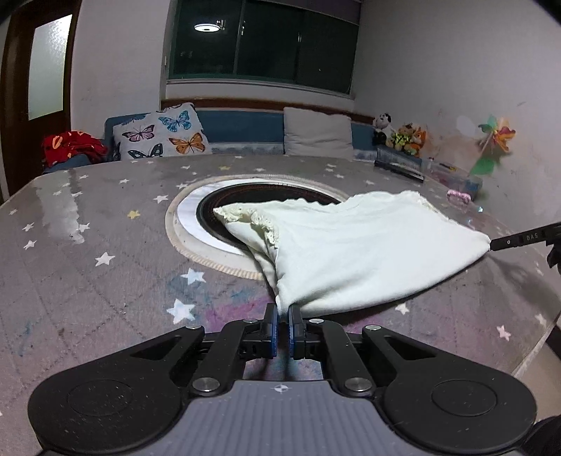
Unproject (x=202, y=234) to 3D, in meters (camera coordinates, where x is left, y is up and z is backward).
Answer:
(0.098, 0.015, -0.310)

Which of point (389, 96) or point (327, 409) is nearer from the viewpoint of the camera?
point (327, 409)

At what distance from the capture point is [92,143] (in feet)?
3.905

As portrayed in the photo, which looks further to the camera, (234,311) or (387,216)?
(387,216)

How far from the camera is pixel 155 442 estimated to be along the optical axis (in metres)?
0.037

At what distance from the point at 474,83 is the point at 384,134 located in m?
1.018

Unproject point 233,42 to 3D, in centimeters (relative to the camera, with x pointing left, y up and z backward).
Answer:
(50.6, 211.1, -205.3)

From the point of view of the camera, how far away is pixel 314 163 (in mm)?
651

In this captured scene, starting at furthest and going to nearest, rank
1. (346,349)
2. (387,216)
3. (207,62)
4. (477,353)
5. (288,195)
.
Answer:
(207,62), (288,195), (387,216), (477,353), (346,349)

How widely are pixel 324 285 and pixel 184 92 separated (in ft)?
8.567

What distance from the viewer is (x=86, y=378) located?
5.0 centimetres

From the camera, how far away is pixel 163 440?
38mm

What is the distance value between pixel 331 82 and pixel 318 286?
3.153m

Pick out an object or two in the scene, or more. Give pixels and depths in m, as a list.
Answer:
- grey star-patterned table (88, 281): 0.204 m
- pale cream garment (358, 253): 0.271 m

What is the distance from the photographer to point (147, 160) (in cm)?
55.7

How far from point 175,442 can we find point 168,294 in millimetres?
191

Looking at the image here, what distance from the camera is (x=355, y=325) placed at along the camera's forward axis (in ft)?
0.660

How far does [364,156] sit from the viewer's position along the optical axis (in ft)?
7.201
